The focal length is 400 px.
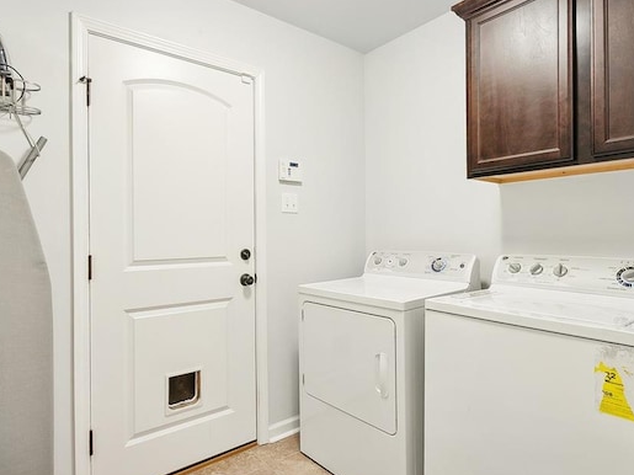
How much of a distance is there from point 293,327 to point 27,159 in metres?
1.57

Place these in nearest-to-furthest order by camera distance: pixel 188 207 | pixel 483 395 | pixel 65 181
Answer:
pixel 483 395, pixel 65 181, pixel 188 207

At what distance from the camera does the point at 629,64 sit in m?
1.34

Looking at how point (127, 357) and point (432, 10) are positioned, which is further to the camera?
point (432, 10)

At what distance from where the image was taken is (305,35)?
246 cm

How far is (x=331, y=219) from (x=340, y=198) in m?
0.16

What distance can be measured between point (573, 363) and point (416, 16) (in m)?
2.01

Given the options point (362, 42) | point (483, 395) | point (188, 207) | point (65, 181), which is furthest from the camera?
point (362, 42)

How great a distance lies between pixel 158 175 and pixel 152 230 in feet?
0.87

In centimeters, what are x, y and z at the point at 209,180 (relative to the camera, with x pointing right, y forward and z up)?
(-56, 204, 30)

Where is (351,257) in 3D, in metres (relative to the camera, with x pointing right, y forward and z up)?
(0.23, 2.72, -0.14)

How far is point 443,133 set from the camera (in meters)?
2.30

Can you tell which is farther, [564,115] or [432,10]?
[432,10]

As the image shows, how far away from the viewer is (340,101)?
8.72 ft

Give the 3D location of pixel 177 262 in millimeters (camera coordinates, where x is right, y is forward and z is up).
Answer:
(-690, 1936, -125)

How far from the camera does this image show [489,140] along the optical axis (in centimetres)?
173

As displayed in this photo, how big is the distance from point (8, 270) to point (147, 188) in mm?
642

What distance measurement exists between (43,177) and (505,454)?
6.47 ft

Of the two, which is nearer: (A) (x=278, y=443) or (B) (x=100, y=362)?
(B) (x=100, y=362)

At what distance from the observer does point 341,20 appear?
2.34m

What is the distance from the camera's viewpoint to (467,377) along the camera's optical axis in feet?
4.60

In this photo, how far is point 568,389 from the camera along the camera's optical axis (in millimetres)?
1154

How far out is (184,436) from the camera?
6.37ft
